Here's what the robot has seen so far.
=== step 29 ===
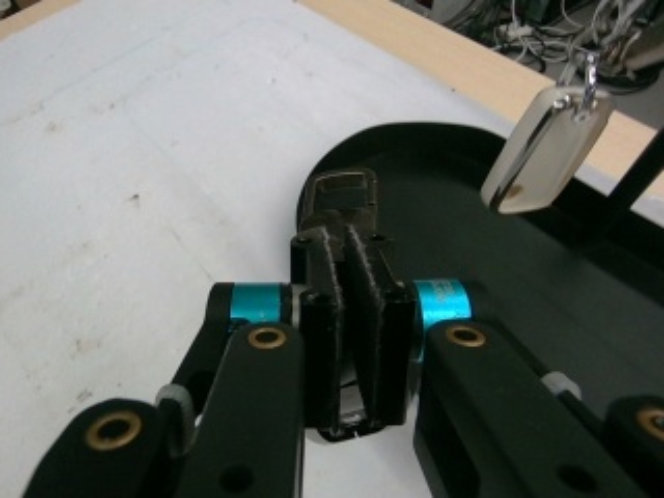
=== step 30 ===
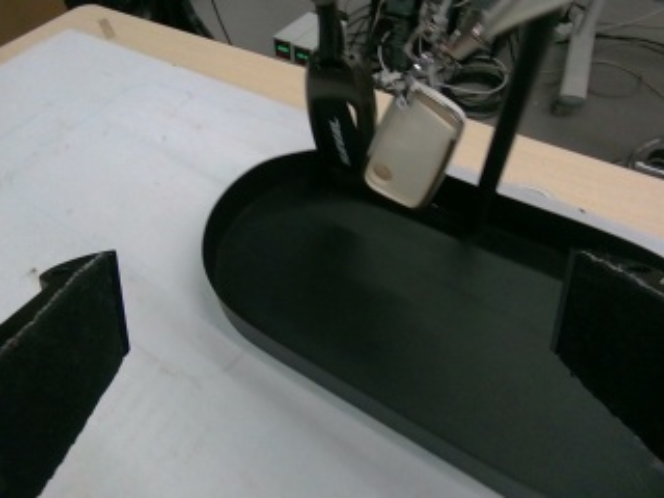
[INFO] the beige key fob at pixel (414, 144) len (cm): 6
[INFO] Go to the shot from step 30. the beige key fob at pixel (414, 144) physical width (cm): 4
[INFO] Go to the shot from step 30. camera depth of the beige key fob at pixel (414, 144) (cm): 22
